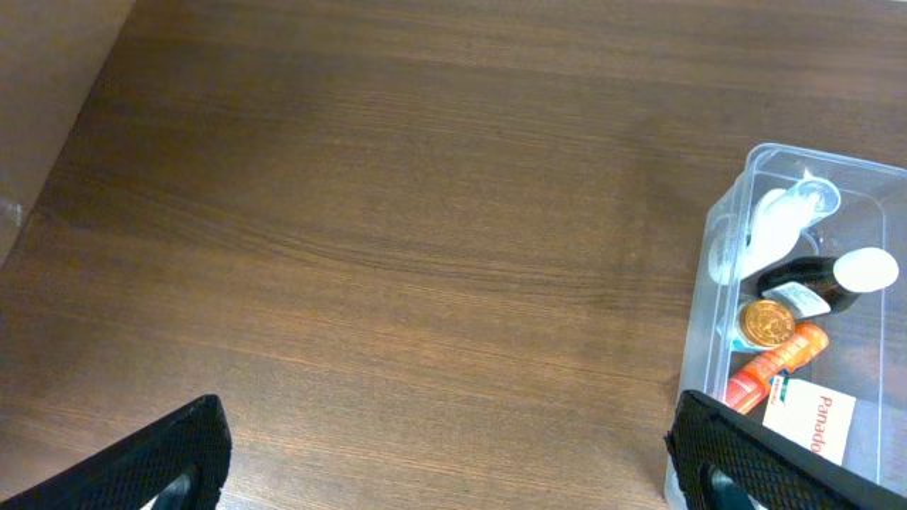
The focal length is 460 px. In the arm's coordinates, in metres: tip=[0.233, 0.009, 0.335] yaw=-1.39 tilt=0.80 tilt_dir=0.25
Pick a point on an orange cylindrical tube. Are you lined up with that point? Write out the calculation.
Orange cylindrical tube: pixel (795, 353)
Where the gripper would land if lowered vertically: (480, 420)
Gap right in the image ≈ 0.270 m
Gap up in the image ≈ 0.055 m
Image right, in the arm's axes = (cos(yaw), sin(yaw)) = (cos(-1.39), sin(-1.39)) = (0.180, -0.984)
Image up, in the arm's axes = (-sin(yaw), cos(yaw)) = (0.984, 0.180)
Move = gap right * image right + gap up * image up = 0.270 * (0.180, -0.984) + 0.055 * (0.984, 0.180) = (0.103, -0.256) m
Goal = tip + move = (0.233, 0.009) + (0.103, -0.256) = (0.336, -0.247) m
Distance to move = sqrt(0.103^2 + (-0.256)^2) = 0.276 m
Lined up (within 0.02 m)? 0.276 >= 0.02, so no
